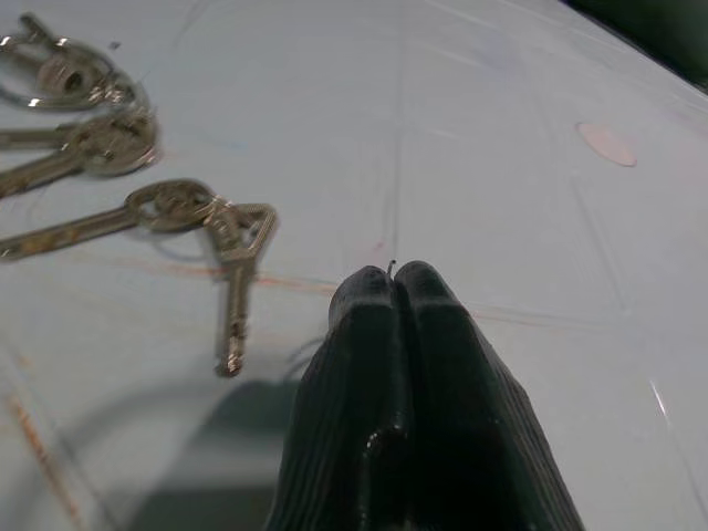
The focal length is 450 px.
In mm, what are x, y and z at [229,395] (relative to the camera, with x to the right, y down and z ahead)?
(-31, 33, 109)

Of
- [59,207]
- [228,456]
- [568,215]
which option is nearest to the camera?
[228,456]

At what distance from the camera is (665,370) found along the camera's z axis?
0.165m

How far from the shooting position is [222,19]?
0.702 feet

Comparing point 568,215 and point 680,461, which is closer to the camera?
point 680,461

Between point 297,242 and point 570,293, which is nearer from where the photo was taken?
point 297,242

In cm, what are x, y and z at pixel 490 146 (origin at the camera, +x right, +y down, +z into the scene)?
(6.8, -5.6, 23.0)

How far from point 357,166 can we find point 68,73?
10.5 cm

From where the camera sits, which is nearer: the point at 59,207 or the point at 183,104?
the point at 59,207

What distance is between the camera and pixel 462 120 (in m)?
0.239

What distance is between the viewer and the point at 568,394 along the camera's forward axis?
143mm

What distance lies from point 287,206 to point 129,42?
9.8 centimetres

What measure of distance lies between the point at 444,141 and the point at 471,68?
0.362 ft

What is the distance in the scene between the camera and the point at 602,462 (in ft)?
0.432

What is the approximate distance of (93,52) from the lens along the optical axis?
16.4 cm

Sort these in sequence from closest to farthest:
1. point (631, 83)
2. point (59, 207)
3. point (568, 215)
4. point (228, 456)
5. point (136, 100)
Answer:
point (228, 456), point (59, 207), point (136, 100), point (568, 215), point (631, 83)

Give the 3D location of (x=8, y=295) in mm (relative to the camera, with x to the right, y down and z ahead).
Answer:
(-84, 9, 109)

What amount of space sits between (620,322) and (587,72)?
1.011ft

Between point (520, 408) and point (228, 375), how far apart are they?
7.4cm

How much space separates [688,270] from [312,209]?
0.620 ft

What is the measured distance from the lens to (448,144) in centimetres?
21.5

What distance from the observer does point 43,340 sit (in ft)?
0.345

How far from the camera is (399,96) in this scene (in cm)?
22.9
